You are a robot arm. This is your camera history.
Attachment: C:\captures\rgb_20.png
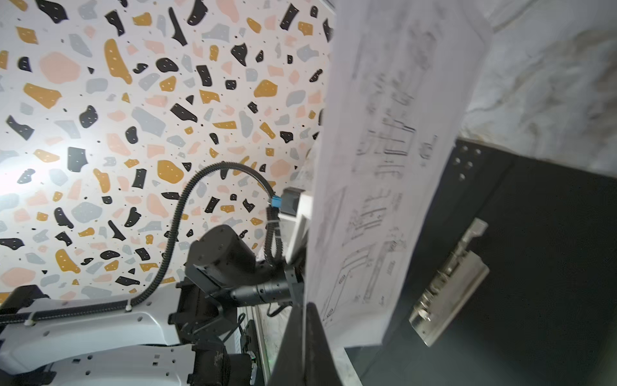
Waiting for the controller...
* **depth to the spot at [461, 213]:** 24.5 centimetres
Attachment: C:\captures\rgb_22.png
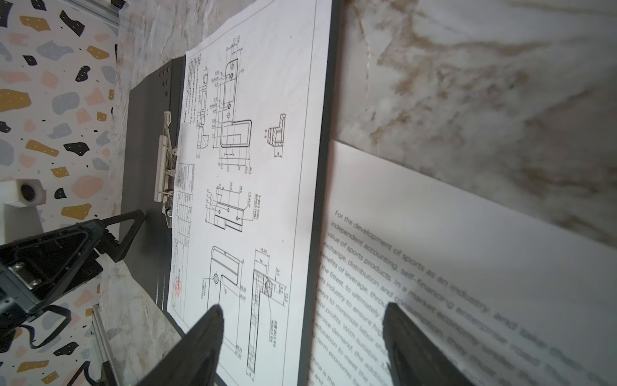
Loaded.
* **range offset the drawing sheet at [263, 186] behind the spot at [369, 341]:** 5.1 centimetres
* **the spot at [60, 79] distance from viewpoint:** 49.4 centimetres
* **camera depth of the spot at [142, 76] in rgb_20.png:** 46.8 centimetres
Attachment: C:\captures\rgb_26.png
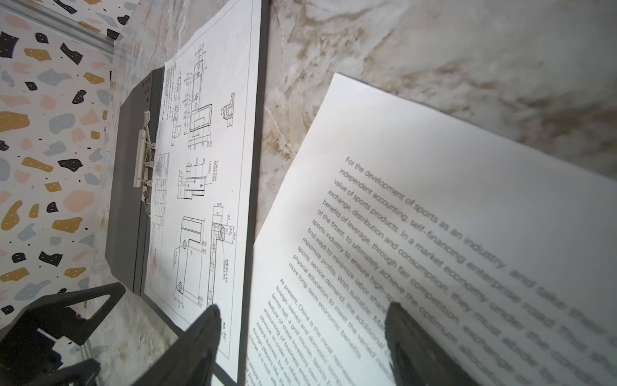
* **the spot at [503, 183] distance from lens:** 7.9 centimetres
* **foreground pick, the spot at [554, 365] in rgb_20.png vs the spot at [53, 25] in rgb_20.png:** The spot at [554, 365] in rgb_20.png
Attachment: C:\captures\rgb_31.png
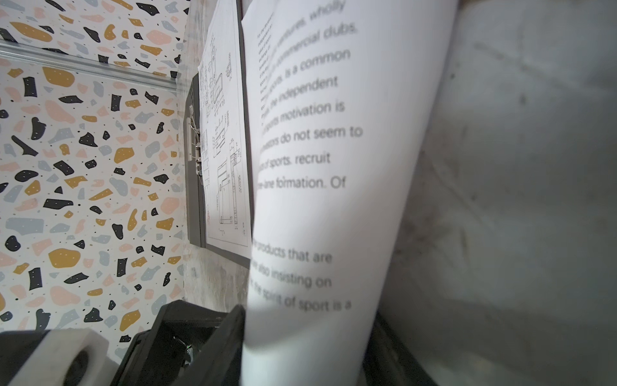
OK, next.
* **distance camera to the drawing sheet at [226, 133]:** 25.9 centimetres
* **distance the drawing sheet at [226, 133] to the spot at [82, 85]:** 76.0 centimetres
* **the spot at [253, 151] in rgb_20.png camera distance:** 61.2 centimetres
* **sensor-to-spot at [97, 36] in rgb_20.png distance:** 42.0 centimetres
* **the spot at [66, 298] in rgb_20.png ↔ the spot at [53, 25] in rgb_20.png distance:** 64.2 centimetres
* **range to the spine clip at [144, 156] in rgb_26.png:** 27.9 centimetres
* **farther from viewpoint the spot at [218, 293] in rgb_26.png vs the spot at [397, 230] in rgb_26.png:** The spot at [218, 293] in rgb_26.png
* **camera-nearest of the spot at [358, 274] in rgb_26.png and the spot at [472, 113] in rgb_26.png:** The spot at [472, 113] in rgb_26.png
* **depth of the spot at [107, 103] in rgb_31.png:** 68.6 centimetres
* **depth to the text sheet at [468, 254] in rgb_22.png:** 8.8 centimetres
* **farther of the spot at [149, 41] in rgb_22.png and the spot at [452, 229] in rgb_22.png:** The spot at [149, 41] in rgb_22.png
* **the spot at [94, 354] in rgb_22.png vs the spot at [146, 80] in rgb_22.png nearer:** The spot at [146, 80] in rgb_22.png
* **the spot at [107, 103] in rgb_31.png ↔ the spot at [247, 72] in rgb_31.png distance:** 78.7 centimetres
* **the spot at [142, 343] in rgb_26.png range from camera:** 28.4 centimetres
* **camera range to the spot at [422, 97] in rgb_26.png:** 9.7 centimetres
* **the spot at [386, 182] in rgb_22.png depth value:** 10.9 centimetres
